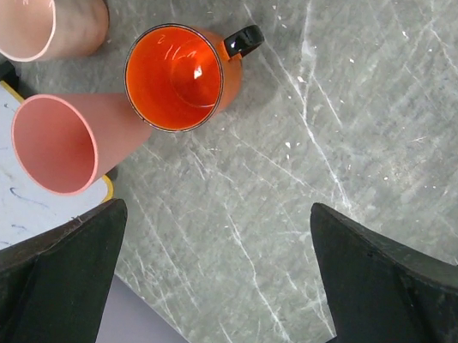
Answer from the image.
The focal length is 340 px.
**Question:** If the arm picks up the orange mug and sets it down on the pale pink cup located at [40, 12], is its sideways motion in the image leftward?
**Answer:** Yes.

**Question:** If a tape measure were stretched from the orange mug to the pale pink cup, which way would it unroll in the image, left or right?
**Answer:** Left.

